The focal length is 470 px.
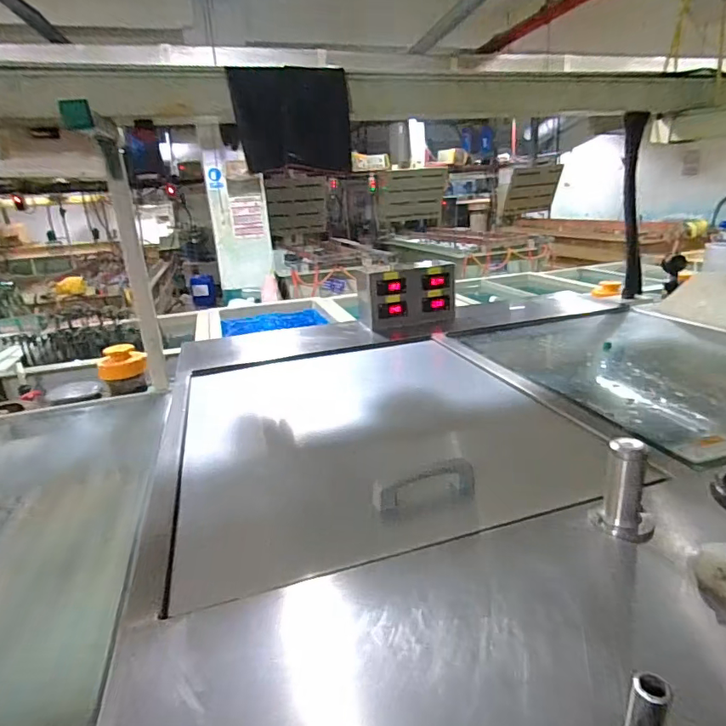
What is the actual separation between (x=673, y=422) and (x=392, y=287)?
89.2 centimetres

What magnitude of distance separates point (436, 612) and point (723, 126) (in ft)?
6.455

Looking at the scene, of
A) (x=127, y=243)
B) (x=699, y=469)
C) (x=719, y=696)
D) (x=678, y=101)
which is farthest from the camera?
(x=678, y=101)

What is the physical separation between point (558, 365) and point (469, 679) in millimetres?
915

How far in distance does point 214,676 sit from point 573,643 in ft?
1.053

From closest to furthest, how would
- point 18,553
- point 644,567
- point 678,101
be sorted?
1. point 644,567
2. point 18,553
3. point 678,101

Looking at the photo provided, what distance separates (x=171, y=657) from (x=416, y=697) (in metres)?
0.227

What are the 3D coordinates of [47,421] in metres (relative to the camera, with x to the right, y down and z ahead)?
(-0.807, 0.149, 1.208)

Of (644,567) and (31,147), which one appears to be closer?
(644,567)

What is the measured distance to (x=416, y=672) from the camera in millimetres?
410

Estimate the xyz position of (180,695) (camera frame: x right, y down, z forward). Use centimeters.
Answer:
(-15.4, 28.1, 39.8)

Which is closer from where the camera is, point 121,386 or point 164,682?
point 164,682

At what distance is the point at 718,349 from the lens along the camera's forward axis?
129.8 centimetres

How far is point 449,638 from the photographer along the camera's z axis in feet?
1.446

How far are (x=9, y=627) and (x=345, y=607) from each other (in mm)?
558

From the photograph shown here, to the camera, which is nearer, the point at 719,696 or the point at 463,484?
the point at 719,696

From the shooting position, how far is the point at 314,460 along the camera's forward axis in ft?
2.487

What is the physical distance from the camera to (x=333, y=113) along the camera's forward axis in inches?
50.53

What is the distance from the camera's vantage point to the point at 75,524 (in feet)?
3.237

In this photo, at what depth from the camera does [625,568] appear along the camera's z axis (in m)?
0.522

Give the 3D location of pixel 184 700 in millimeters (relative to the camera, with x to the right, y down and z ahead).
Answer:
(-149, 281, 394)

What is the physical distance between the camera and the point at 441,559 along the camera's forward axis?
1.809ft

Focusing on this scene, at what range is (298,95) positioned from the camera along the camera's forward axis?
1215 millimetres
